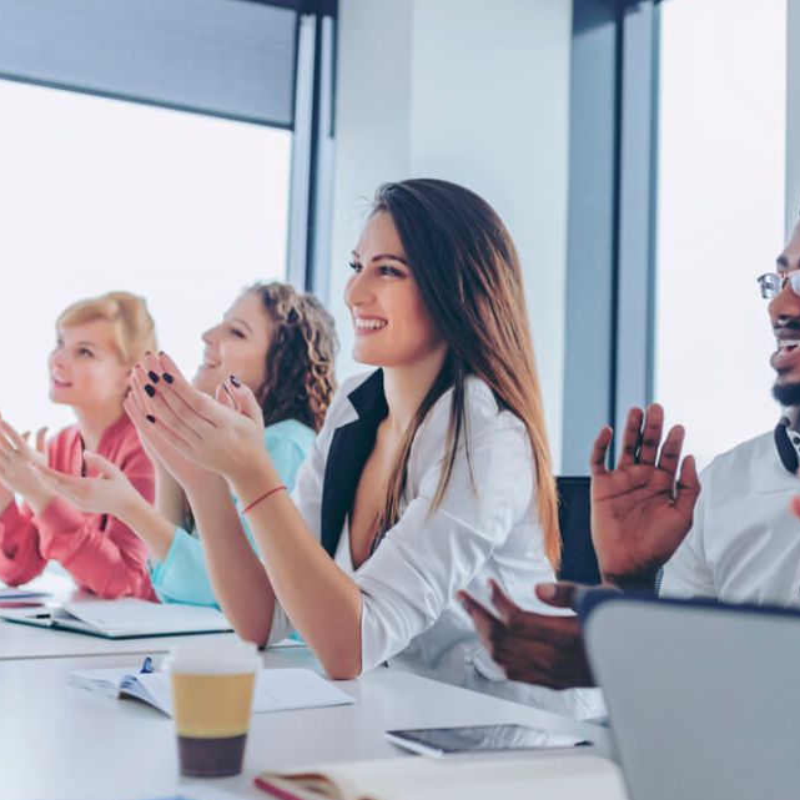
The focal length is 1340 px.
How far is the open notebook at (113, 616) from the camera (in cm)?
219.5
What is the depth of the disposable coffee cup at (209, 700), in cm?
115.3
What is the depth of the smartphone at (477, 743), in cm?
128.0
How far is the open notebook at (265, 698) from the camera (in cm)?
154.2
